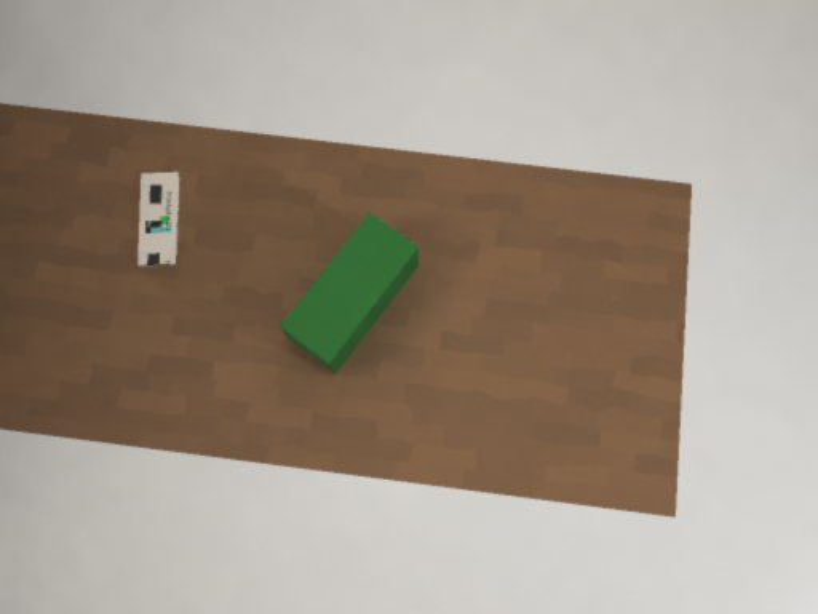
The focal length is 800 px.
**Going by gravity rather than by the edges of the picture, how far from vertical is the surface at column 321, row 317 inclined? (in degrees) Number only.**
90

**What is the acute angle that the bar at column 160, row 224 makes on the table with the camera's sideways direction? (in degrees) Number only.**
88

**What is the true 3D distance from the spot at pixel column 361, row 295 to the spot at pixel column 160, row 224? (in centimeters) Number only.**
21

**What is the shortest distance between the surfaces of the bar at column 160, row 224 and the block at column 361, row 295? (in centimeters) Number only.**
12

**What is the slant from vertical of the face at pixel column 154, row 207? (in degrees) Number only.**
90

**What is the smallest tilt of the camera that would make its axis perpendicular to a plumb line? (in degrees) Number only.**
76

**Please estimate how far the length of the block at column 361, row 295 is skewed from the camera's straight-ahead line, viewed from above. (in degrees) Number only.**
38

